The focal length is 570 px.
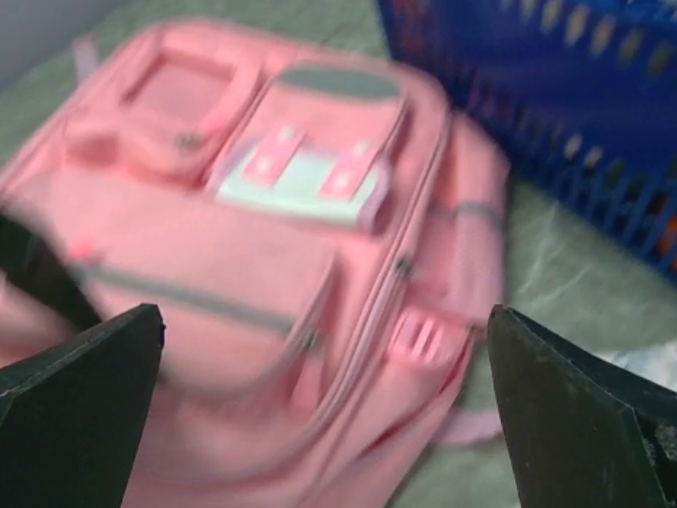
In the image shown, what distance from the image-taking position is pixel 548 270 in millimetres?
418

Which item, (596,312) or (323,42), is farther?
(323,42)

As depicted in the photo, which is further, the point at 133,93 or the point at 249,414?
the point at 133,93

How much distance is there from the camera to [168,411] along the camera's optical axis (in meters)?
0.297

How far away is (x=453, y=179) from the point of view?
1.365ft

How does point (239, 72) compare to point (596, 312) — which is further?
point (239, 72)

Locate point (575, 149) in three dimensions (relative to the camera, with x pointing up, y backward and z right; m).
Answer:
(0.069, -0.373, 0.156)

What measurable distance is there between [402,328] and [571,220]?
0.183 m

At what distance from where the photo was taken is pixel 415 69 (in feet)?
1.577

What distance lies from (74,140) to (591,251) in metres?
0.387

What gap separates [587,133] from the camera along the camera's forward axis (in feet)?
1.152

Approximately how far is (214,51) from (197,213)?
0.619 ft

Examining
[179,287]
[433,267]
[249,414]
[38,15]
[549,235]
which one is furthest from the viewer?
[38,15]

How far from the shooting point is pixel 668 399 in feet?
0.283

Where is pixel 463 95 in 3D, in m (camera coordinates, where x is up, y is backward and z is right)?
(0.124, -0.446, 0.098)

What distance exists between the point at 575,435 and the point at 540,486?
0.022 meters

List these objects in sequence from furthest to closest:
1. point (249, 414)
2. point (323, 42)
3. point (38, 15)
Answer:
point (38, 15)
point (323, 42)
point (249, 414)

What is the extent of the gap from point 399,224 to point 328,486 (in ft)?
0.543

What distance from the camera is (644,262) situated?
0.404 m

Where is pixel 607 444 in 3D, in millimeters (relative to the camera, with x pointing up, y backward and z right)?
(-27, -81, 39)

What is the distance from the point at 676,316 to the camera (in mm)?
384

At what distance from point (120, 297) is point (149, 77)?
0.222 m

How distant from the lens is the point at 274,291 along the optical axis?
328mm
